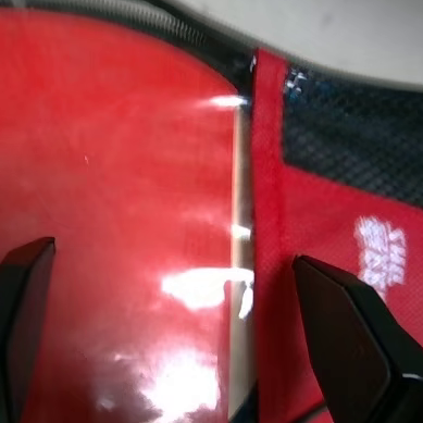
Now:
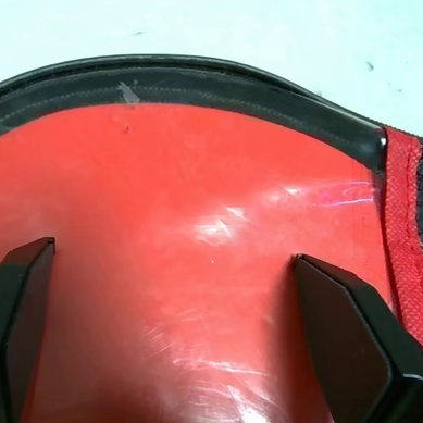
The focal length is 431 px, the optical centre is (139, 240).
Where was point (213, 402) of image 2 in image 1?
hidden
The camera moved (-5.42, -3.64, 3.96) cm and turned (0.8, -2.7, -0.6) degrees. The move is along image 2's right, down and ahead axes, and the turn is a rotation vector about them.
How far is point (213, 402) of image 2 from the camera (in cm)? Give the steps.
Match in image 1: hidden, so can't triangulate
Depth ≈ 12.0 cm
